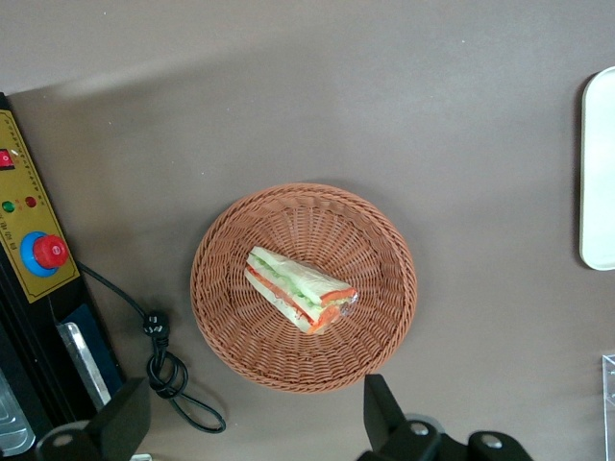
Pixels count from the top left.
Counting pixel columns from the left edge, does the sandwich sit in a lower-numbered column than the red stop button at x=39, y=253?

No.

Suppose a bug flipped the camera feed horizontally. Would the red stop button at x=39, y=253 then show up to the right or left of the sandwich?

Right.

